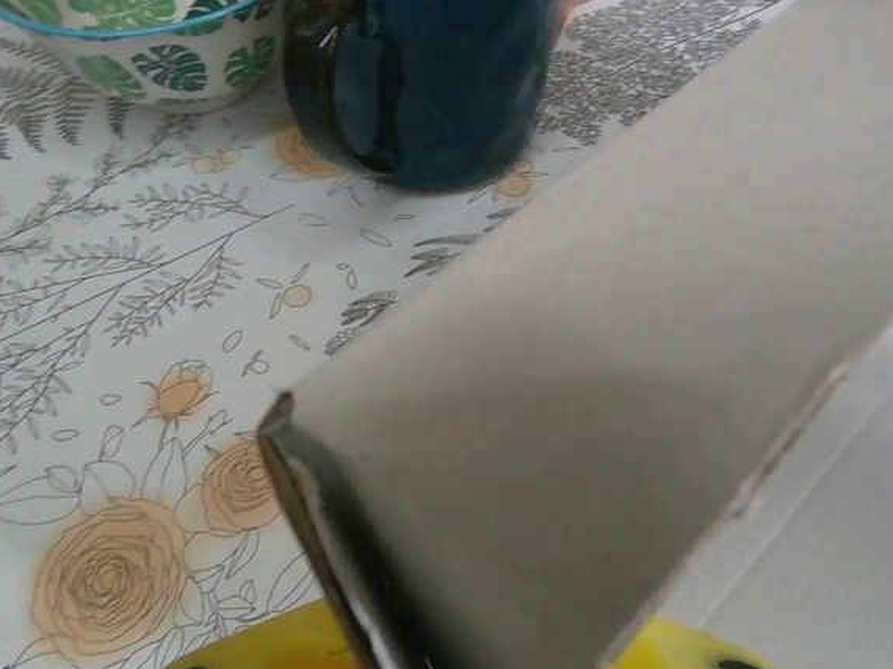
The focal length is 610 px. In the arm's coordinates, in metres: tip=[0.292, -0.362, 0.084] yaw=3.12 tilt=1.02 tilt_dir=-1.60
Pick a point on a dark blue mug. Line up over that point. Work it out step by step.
Dark blue mug: pixel (414, 93)
Where the gripper would land: (462, 658)
Error right in the picture: about -0.013 m
Error up in the picture: about 0.150 m
Picture right, in the arm's axes = (cos(yaw), sin(yaw)) = (cos(3.12), sin(3.12)) = (-1.000, 0.022)
Picture up, in the arm's axes = (-sin(yaw), cos(yaw)) = (-0.022, -1.000)
Move = error right * picture right + error up * picture up = -0.013 * (-1.000, 0.022) + 0.150 * (-0.022, -1.000) = (0.010, -0.150) m
Target = tip + move = (0.292, -0.362) + (0.010, -0.150) = (0.302, -0.512) m
Length of the move = sqrt(0.010^2 + (-0.150)^2) = 0.150 m
Lined up before moving (within 0.02 m)? 0.150 >= 0.02, so no
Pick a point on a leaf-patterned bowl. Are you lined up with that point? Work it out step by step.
Leaf-patterned bowl: pixel (171, 54)
Where the gripper would land: (462, 658)
Error right in the picture: about -0.094 m
Error up in the picture: about 0.175 m
Picture right, in the arm's axes = (cos(yaw), sin(yaw)) = (cos(3.12), sin(3.12)) = (-1.000, 0.022)
Picture up, in the arm's axes = (-sin(yaw), cos(yaw)) = (-0.022, -1.000)
Move = error right * picture right + error up * picture up = -0.094 * (-1.000, 0.022) + 0.175 * (-0.022, -1.000) = (0.090, -0.177) m
Target = tip + move = (0.292, -0.362) + (0.090, -0.177) = (0.382, -0.539) m
Length of the move = sqrt(0.090^2 + (-0.177)^2) = 0.199 m
Lined up (within 0.02 m)? 0.199 >= 0.02, so no
